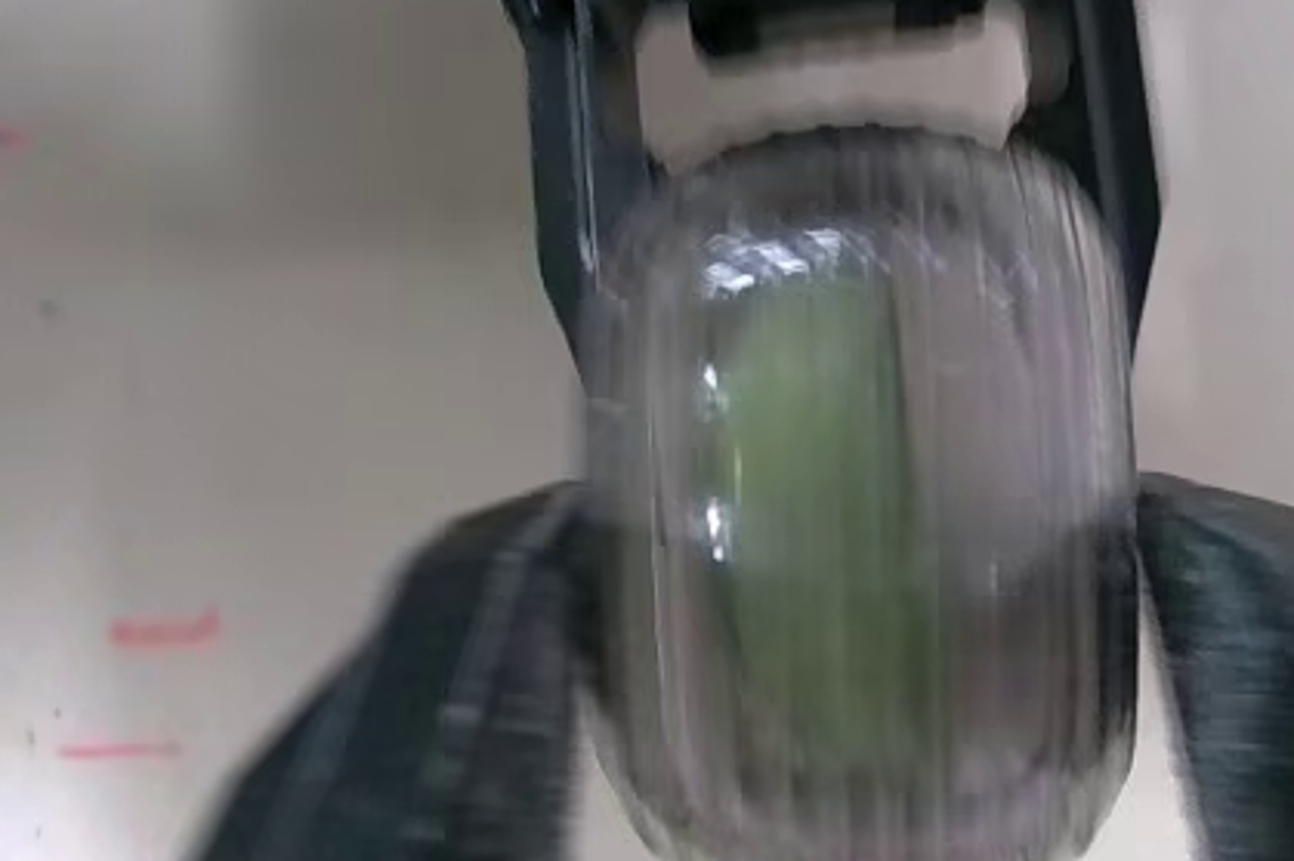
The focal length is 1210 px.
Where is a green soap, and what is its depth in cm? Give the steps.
Pixel: (835, 609)
Edges: (783, 282), (856, 773)
Apparent span = sqrt((856 - 783)**2 + (773 - 282)**2) = 496 px
True span ~ 3.8 cm
Distance from the camera = focal length * true span / apparent span = 1210 * 3.8 / 496 = 9.3 cm
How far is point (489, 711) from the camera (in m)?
0.069
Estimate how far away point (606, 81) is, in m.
0.126
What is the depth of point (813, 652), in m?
0.091
